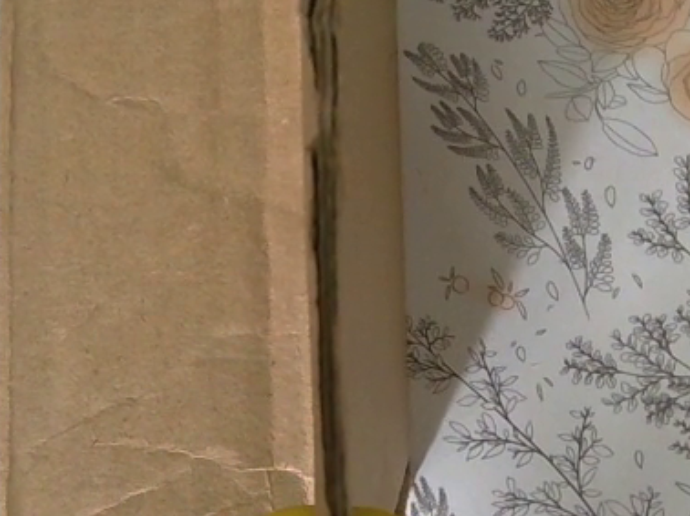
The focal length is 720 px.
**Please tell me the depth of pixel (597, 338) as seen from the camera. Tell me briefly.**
The range from the camera to pixel (597, 338) is 9.4 inches.

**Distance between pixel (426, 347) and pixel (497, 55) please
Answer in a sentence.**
A straight line from pixel (426, 347) to pixel (497, 55) would be 4.1 inches long.

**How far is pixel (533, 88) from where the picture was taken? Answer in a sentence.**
From where the picture was taken, pixel (533, 88) is about 9.8 inches away.

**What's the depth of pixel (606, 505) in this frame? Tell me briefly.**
From the lens, pixel (606, 505) is about 9.2 inches away.

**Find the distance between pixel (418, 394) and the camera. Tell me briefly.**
The z-distance from the camera to pixel (418, 394) is 9.7 inches.

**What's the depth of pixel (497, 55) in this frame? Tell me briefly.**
The depth at pixel (497, 55) is 9.9 inches.

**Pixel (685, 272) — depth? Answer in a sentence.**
From where the picture was taken, pixel (685, 272) is about 9.3 inches away.

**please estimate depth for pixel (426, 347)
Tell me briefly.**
The distance between the lens and pixel (426, 347) is 9.7 inches.

